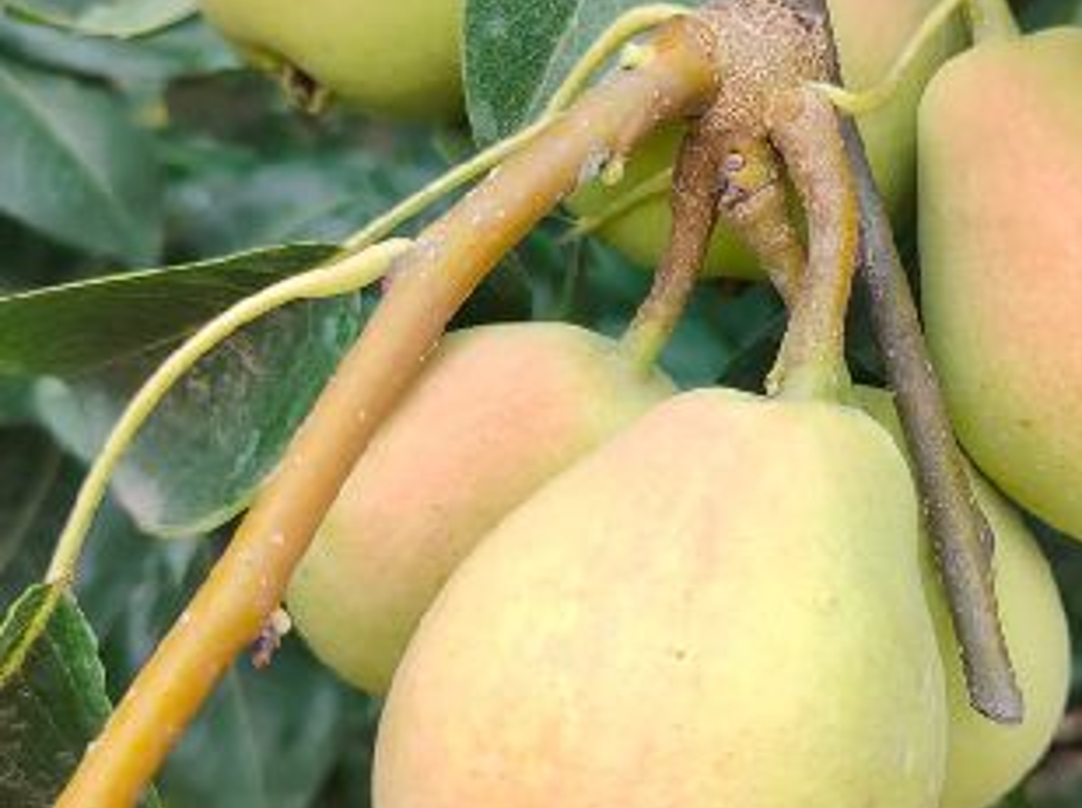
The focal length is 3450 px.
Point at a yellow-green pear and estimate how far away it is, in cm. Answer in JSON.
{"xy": [667, 732], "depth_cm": 40.0}
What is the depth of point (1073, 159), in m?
0.475
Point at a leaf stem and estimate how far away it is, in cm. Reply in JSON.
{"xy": [187, 358], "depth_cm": 41.7}
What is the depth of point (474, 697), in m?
0.410
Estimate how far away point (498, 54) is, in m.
0.478
